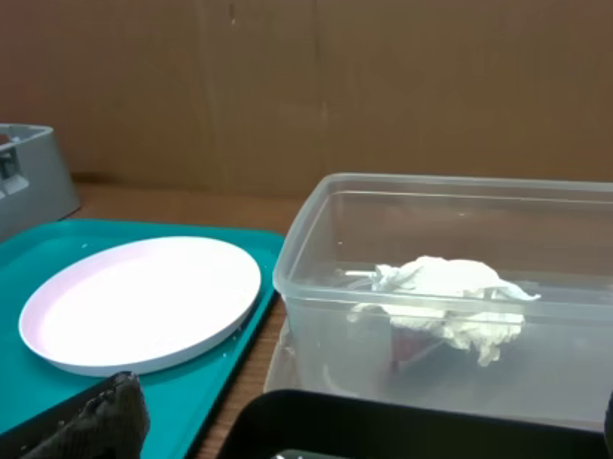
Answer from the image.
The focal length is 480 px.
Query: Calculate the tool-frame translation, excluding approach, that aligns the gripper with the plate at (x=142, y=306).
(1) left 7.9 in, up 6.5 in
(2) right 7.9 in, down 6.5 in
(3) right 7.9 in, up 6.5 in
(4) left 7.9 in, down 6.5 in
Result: 4
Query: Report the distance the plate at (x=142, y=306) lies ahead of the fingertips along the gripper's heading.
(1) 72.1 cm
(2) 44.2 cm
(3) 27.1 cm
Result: 3
